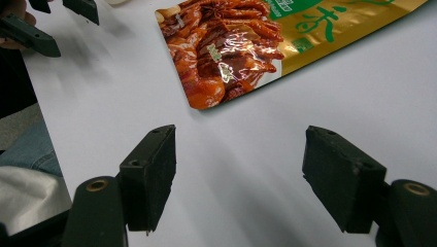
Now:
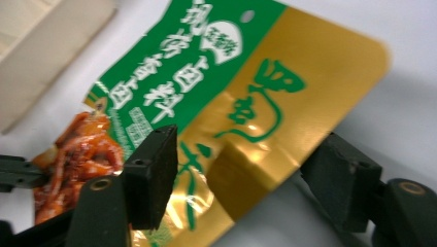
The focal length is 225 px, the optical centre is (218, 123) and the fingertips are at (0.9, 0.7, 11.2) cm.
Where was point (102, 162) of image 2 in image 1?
[249, 9]
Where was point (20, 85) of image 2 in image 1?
out of view
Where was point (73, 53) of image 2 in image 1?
out of view
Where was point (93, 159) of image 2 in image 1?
[236, 8]
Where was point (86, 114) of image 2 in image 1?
out of view
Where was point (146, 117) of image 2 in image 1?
out of view
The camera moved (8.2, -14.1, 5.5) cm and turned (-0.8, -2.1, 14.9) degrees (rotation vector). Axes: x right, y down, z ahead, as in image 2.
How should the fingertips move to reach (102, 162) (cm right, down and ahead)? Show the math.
In image 1: (249, 9)
Lens distortion: small
With the camera's turn undone = (249, 9) rotated by (0.8, 2.1, -14.9) degrees = (226, -1)
Shift in y = -1 - 162 = -163 px
Pixels from centre = -1 - 123 = -124 px
Depth = (focal length × move down - pixels from centre × move ahead) / shift = (225 × (-14.1) - (-124) × 5.5) / (-163) = (-3172.5 - (-682)) / (-163) = -2490.5 / (-163) = 15.3 cm
Right of the camera = (x - centre x) × depth / focal length = (102 - 218) × 15.3 / 225 = -7.9 cm
Down from the camera = (y - centre y) × depth / focal length = (162 - 123) × 15.3 / 225 = 2.7 cm
Offset = (right, down, depth) - fingertips = (-7.9, 2.7, 15.3) - (0.9, 0.7, 11.2) = (-8.8, 2.0, 4.1) cm
Between the fingers? no
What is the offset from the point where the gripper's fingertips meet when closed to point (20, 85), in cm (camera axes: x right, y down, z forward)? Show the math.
In image 1: out of view, so can't triangulate
Depth ≈ 24.3 cm
Right of the camera ≈ -21.6 cm
Down from the camera ≈ -4.1 cm
Offset = (right, down, depth) - fingertips = (-21.6, -4.1, 24.3) - (0.9, 0.7, 11.2) = (-22.5, -4.8, 13.1) cm
Between the fingers? no
